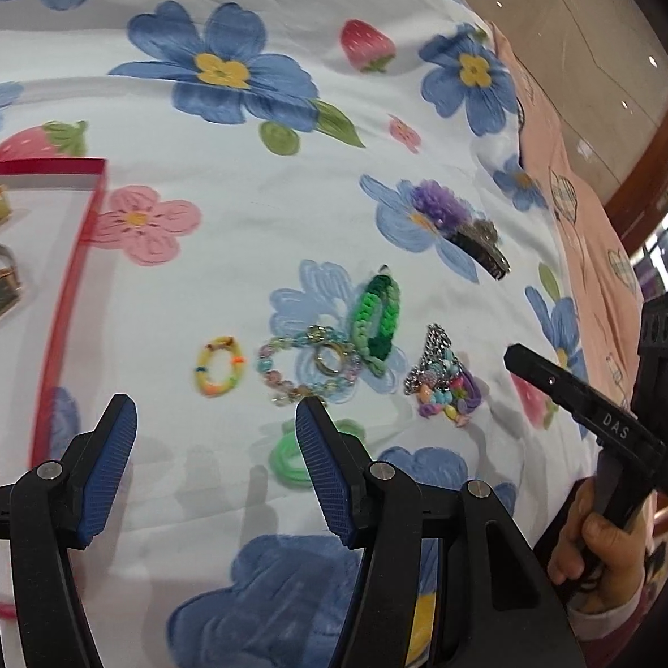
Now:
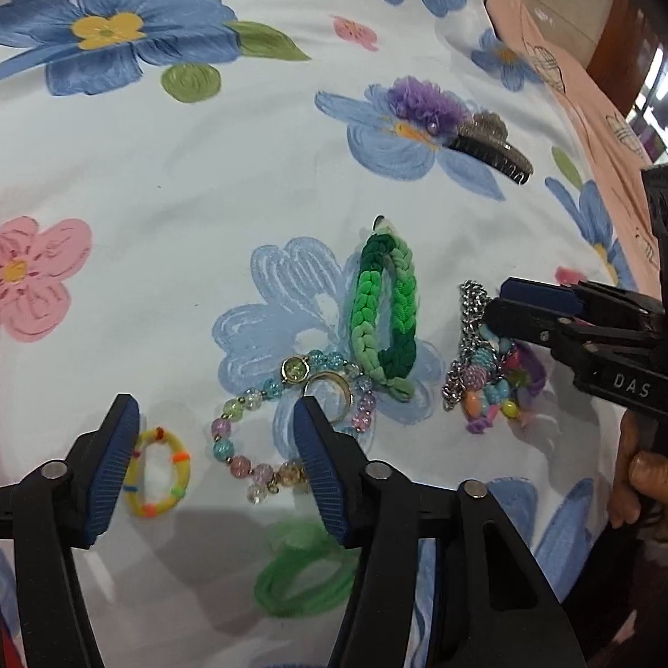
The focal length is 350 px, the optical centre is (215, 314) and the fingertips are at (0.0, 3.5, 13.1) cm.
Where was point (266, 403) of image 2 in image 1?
[294, 348]
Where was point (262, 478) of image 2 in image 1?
[286, 389]
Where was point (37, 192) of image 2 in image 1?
[161, 173]
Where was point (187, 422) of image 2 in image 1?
[246, 341]
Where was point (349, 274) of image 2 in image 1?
[357, 293]
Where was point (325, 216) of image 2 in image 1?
[350, 255]
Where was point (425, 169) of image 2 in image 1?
[424, 247]
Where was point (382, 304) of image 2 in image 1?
[375, 316]
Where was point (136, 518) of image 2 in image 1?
[200, 393]
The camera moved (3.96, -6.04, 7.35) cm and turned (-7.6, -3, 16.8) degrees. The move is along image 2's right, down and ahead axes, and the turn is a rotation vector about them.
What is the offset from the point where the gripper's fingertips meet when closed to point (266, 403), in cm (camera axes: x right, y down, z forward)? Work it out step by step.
Match in image 1: (294, 348)
Lens distortion: small
Without the rotation = (294, 348) rotated by (7.6, 3, -16.8) degrees = (313, 275)
Parallax in y = 275 − 403 = -128 px
Pixels from centre = 275 − 314 = -39 px
Depth = (focal length × move down − pixels from centre × move ahead) ÷ parallax = (350 × (-6.04) − (-39) × 7.35) ÷ (-128) = (-2114 − (-286.65)) ÷ (-128) = -1827.35 ÷ (-128) = 14.3 cm
Right of the camera = (x − centre x) × depth ÷ focal length = (266 − 215) × 14.3 ÷ 350 = 2.1 cm
Down from the camera = (y − centre y) × depth ÷ focal length = (403 − 314) × 14.3 ÷ 350 = 3.6 cm
Offset = (right, down, depth) − fingertips = (2.1, 3.6, 14.3) − (0.0, 3.5, 13.1) = (2.1, 0.1, 1.2) cm
If I closed now, would that point be between the fingertips? maybe
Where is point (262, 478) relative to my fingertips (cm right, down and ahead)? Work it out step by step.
Match in image 1: (286, 389)
Lens distortion: large, but it has little effect on this depth
Without the rotation = (286, 389) rotated by (7.6, 3, -16.8) degrees = (316, 317)
Parallax in y = 317 − 478 = -161 px
Pixels from centre = 317 − 314 = 3 px
Depth = (focal length × move down − pixels from centre × move ahead) ÷ parallax = (350 × (-6.04) − 3 × 7.35) ÷ (-161) = (-2114 − 22.05) ÷ (-161) = -2136.05 ÷ (-161) = 13.3 cm
Right of the camera ≈ 1.9 cm
Down from the camera ≈ 6.9 cm
Offset = (right, down, depth) − fingertips = (1.9, 6.9, 13.3) − (0.0, 3.5, 13.1) = (1.9, 3.4, 0.2) cm
If I closed now, would that point be between the fingertips? no
